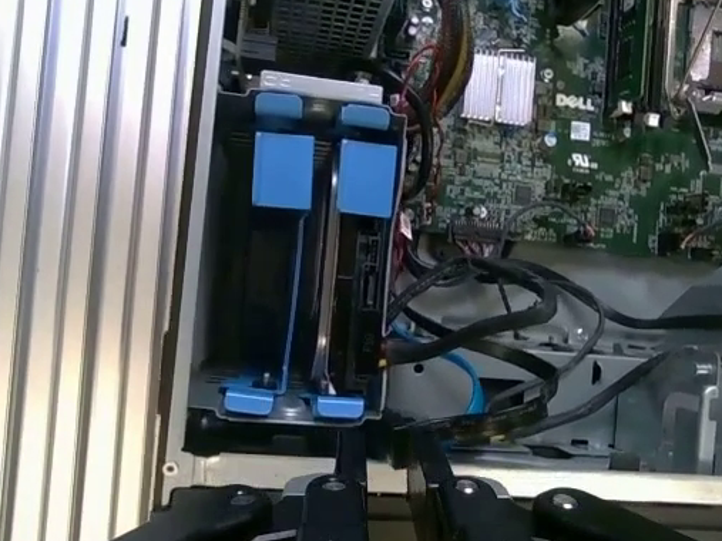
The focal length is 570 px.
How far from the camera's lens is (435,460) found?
0.416 ft

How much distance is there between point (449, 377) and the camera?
26.5 cm

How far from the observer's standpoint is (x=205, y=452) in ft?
0.59

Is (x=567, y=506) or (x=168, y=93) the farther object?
(x=168, y=93)

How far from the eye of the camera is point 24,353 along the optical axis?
0.32 m

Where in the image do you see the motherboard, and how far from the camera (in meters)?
(571, 116), 0.366 meters

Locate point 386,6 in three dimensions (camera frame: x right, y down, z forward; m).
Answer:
(0.011, -0.114, 0.245)

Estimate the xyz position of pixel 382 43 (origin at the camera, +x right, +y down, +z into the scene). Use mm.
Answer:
(13, -137, 341)

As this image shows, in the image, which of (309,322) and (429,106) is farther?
(429,106)

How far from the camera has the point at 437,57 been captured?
0.28 m

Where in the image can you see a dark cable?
(499, 422)

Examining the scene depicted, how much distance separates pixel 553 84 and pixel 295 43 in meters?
0.17

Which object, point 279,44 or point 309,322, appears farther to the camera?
point 279,44

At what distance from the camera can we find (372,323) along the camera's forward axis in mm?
205

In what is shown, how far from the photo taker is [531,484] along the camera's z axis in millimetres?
193

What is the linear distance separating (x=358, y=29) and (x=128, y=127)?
161 millimetres

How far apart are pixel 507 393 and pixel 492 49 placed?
0.712ft

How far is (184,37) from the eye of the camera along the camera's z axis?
35.2 cm

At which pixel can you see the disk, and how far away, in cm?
(358, 265), 20.7 cm

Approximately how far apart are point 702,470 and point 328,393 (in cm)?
14.7
